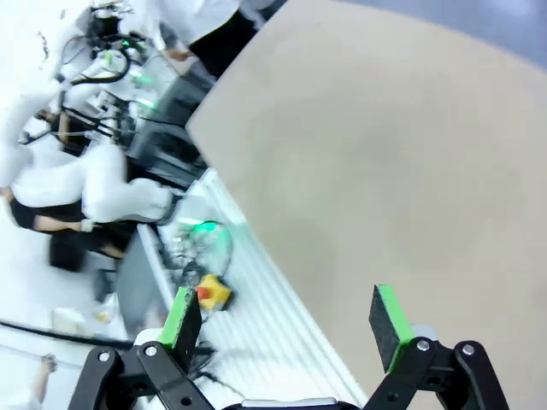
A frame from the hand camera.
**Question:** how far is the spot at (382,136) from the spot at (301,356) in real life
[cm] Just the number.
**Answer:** 49.9

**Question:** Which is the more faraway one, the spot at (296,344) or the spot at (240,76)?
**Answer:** spot at (240,76)

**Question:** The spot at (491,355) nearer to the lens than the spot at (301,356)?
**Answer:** yes

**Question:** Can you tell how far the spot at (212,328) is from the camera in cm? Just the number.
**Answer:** 86.6

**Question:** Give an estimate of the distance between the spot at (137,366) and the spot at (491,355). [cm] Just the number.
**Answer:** 41.4

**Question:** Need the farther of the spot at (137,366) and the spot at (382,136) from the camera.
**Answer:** spot at (382,136)

